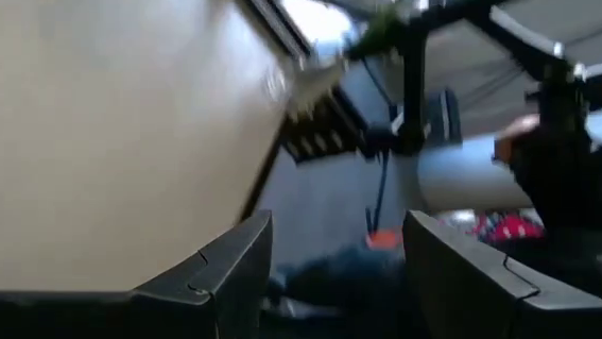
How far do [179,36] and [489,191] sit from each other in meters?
3.085

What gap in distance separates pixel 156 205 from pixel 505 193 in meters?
3.124

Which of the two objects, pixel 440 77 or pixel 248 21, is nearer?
pixel 248 21

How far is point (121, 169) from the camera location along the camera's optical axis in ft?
1.298

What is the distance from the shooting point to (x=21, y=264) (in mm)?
311

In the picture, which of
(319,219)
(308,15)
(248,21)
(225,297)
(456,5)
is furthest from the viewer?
(319,219)

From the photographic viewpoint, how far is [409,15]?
21.51 inches

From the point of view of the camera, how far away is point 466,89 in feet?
11.468

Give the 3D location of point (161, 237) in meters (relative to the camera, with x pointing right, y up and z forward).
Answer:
(-0.172, -0.084, 0.421)

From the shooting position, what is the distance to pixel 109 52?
0.406 meters

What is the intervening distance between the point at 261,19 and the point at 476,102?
11.027 ft

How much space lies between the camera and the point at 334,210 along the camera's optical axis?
224.3cm

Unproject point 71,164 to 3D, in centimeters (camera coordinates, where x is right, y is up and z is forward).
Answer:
(-24.2, 0.6, 35.6)

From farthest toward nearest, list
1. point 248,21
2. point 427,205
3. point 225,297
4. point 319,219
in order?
point 427,205 → point 319,219 → point 248,21 → point 225,297

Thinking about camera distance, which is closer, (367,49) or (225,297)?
(225,297)

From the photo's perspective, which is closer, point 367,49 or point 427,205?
point 367,49

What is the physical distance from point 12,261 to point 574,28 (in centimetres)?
384.3

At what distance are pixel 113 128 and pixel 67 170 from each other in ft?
0.230

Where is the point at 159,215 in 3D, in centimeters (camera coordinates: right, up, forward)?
(-17.5, -5.7, 42.3)

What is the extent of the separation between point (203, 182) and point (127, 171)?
105 millimetres

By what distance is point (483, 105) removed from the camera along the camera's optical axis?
340.0 centimetres

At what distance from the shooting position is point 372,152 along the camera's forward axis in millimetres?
830

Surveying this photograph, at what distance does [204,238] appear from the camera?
46.8 cm
